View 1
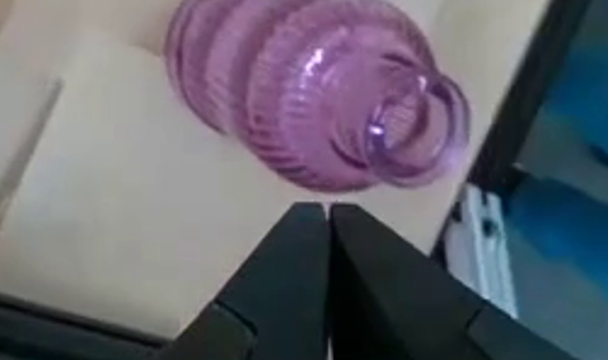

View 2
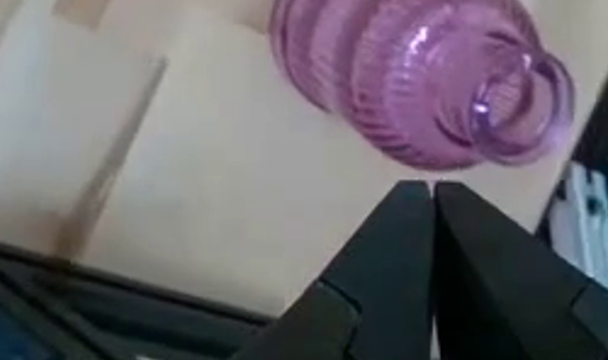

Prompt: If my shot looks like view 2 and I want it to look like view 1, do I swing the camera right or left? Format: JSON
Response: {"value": "right"}

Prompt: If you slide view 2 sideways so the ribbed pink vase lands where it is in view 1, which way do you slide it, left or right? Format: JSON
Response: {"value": "left"}

